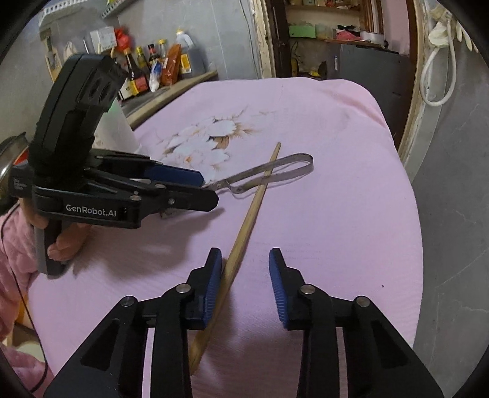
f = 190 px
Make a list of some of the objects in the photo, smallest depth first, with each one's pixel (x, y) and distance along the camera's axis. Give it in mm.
- wooden chopstick: [198, 347], 83 mm
- white plastic container: [192, 64], 615 mm

